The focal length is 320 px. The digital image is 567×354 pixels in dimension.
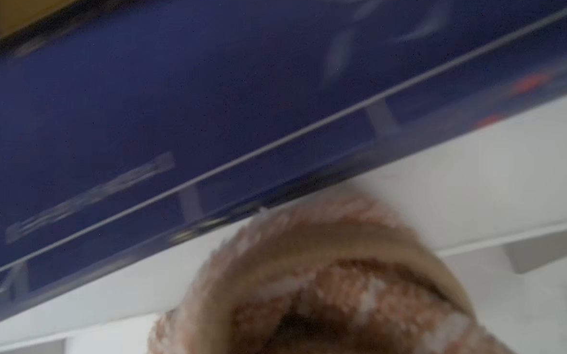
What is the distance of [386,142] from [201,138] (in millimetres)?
48

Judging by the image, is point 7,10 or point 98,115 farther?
point 7,10

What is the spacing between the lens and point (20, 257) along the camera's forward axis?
0.282 ft

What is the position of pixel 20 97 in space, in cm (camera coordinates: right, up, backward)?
(-8.7, 2.4, -10.8)

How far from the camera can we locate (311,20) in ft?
0.32

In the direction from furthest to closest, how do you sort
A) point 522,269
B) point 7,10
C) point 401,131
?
point 522,269
point 7,10
point 401,131

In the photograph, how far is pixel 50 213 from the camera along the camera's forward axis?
0.09 meters

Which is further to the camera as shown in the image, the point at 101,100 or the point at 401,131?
the point at 101,100

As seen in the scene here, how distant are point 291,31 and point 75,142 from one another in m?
0.07

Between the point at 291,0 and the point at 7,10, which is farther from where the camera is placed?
the point at 7,10

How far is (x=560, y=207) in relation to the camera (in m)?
0.09

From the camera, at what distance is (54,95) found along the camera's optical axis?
10.5cm

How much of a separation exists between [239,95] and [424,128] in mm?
48

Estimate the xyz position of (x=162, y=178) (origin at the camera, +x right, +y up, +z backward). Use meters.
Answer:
(-0.032, -0.001, -0.086)

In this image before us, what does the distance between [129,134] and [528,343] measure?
0.715 ft

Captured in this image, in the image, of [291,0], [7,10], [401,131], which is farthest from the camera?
[7,10]

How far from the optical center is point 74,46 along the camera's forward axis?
112mm

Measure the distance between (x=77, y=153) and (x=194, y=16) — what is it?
0.173ft

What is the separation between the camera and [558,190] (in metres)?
0.09

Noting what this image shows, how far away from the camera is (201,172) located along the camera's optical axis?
0.276 feet

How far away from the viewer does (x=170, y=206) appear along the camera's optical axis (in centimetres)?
8.3

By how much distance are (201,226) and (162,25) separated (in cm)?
6.5

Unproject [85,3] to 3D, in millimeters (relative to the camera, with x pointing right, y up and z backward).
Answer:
(-70, 56, -118)
